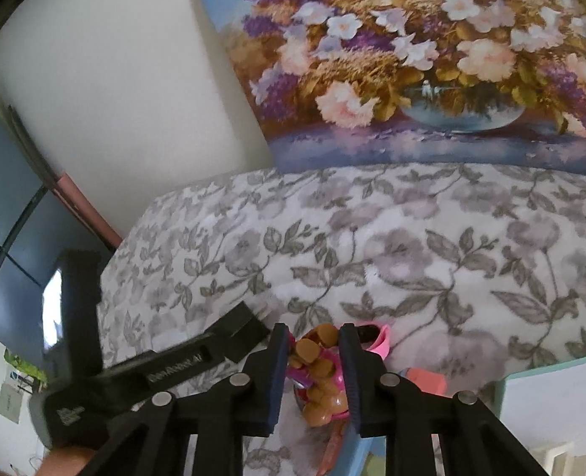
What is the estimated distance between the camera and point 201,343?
0.136 metres

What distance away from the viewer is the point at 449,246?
21.9 centimetres

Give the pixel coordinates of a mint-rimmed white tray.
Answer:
(558,391)

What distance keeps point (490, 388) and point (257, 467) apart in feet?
0.660

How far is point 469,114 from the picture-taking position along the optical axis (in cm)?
24.1

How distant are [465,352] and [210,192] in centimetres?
52.4

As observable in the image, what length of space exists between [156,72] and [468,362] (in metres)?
0.705

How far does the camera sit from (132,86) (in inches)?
18.98

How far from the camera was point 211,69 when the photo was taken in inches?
15.80

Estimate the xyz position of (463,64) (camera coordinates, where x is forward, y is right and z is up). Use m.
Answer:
(0.204, 0.192, 0.213)

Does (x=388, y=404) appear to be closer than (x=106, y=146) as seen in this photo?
Yes

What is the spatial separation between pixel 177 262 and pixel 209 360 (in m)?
0.319

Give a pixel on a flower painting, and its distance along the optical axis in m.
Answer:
[423, 70], 0.236 m

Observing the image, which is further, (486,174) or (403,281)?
(486,174)

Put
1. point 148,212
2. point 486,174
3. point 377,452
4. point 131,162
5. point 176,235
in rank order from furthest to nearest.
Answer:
point 131,162, point 148,212, point 176,235, point 486,174, point 377,452

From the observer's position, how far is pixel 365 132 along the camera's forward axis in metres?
0.332

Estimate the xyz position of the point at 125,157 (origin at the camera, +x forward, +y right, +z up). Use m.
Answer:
(0.713, -0.563, 0.284)

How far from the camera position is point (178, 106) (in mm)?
496

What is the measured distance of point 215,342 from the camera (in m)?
0.140
